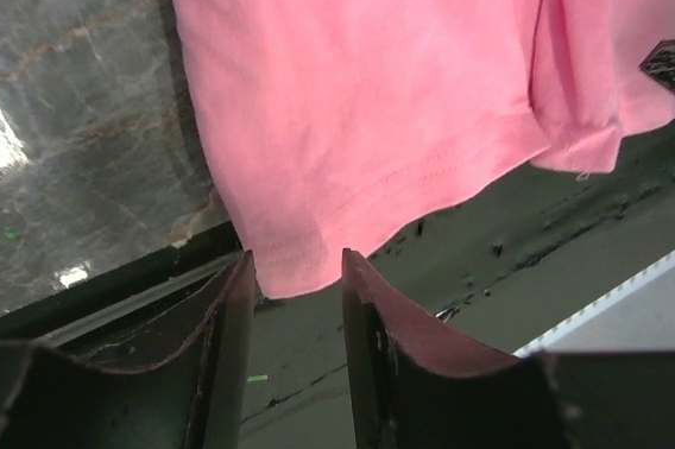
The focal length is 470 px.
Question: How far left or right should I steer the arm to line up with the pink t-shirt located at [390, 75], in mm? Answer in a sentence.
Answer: The side offset from the fingertips to the pink t-shirt located at [390, 75] works out to 33 millimeters right.

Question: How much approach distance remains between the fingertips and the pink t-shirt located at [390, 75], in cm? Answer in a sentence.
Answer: The pink t-shirt located at [390, 75] lies ahead of the gripper tips, along the gripper axis, by 5.8 centimeters.

